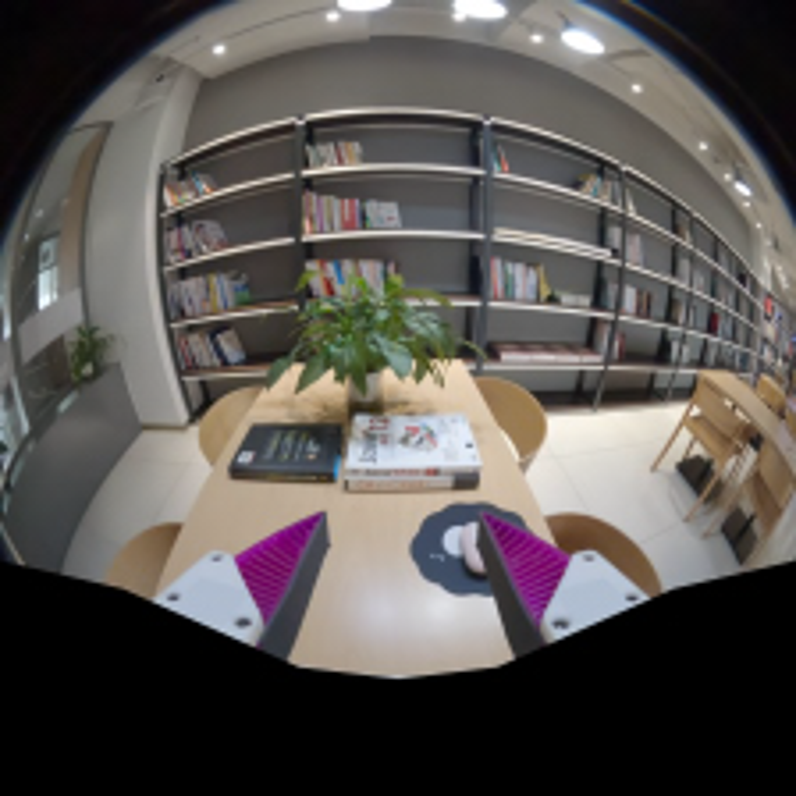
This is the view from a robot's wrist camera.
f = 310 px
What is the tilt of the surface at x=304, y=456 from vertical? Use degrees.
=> 89
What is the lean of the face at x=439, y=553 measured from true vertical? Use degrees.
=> 89
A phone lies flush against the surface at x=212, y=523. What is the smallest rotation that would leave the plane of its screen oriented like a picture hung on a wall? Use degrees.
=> 90
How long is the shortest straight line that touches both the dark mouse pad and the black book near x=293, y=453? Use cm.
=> 20.5
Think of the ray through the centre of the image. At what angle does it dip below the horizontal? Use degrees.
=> 29
